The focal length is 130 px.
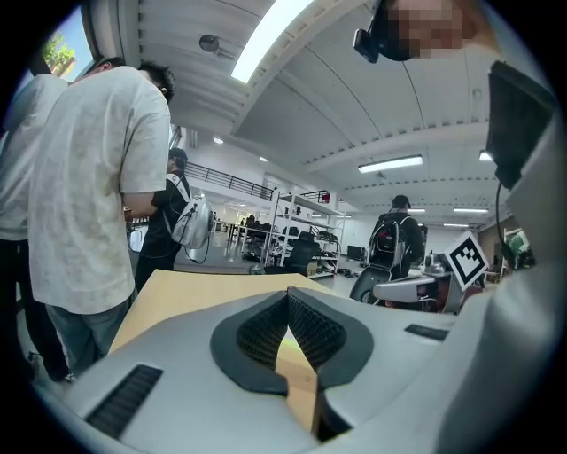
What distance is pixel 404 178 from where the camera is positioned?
252.7 cm

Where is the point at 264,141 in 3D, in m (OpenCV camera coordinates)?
(-0.418, -1.691, 2.378)

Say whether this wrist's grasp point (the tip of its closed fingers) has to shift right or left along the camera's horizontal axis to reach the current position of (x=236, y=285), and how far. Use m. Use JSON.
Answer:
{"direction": "left", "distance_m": 0.260}

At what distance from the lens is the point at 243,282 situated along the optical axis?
68.7cm

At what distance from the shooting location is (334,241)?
3144 millimetres

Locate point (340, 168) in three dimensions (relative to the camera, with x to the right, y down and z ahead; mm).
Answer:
(1322, -1384, 2933)

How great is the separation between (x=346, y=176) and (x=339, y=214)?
40.18 inches

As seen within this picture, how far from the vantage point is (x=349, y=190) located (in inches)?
156.56

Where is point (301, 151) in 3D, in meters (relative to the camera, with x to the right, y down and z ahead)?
(0.335, -1.567, 2.554)

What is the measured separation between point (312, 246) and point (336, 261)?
1778 millimetres

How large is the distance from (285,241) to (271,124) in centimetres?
204.3

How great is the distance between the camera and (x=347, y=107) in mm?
1321

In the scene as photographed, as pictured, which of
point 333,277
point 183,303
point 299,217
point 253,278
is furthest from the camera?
point 333,277

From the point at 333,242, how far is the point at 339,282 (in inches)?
38.74

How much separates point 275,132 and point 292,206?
138.8 centimetres

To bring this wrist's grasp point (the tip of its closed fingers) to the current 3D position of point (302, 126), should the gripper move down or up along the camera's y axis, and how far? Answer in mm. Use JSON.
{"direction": "up", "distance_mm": 1684}

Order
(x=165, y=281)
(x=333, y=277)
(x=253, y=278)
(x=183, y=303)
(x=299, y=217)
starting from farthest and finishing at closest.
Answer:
(x=333, y=277), (x=299, y=217), (x=253, y=278), (x=165, y=281), (x=183, y=303)

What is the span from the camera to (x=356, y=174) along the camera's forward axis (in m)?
2.99

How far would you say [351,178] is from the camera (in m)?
3.27

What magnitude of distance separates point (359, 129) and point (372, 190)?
2362 millimetres

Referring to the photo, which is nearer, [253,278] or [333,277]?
[253,278]

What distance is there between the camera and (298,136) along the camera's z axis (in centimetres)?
214.2

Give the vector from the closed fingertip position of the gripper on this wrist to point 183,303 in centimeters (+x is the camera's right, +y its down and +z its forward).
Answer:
(-36.6, 21.9, 25.5)

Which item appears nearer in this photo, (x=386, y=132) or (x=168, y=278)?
(x=168, y=278)

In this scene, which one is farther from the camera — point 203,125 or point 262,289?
point 203,125

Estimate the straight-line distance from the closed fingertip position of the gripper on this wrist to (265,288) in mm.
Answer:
636

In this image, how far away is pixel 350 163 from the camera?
102.86 inches
